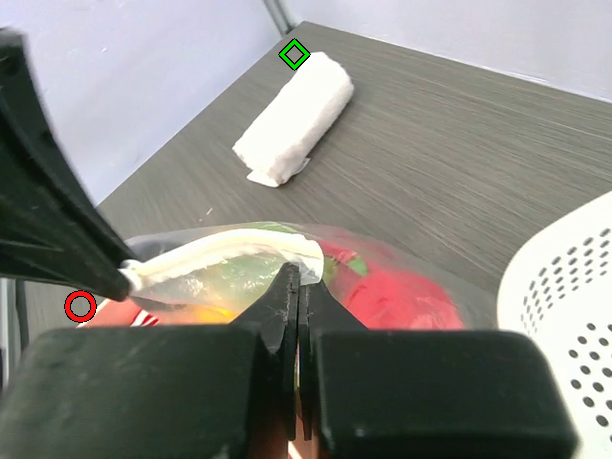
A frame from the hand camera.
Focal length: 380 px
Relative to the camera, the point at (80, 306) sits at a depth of 55 cm.
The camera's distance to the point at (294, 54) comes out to 66 cm.
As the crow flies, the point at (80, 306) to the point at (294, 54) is 54 cm.
